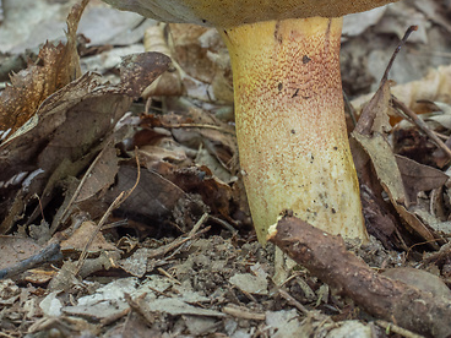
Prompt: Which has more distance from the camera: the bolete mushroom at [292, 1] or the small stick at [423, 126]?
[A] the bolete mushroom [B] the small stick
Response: [B] the small stick

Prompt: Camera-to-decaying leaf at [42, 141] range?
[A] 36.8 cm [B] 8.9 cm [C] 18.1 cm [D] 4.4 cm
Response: [C] 18.1 cm

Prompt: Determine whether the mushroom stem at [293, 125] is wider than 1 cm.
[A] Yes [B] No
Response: [A] Yes

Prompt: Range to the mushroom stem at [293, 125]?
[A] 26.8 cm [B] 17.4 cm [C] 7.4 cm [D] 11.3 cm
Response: [B] 17.4 cm

